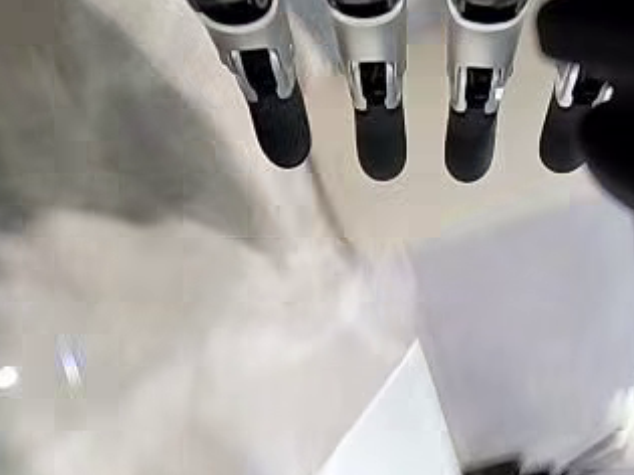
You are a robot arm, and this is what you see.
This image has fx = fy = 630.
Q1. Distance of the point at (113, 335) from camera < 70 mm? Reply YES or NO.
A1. NO

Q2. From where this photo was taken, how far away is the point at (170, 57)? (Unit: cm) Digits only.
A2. 15.0

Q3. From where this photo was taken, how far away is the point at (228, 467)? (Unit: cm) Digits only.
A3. 14.0

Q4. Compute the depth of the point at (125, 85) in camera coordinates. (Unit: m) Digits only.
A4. 0.132

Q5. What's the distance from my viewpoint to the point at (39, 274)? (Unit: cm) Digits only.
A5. 10.9

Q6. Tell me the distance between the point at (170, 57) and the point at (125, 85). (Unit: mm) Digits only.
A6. 21

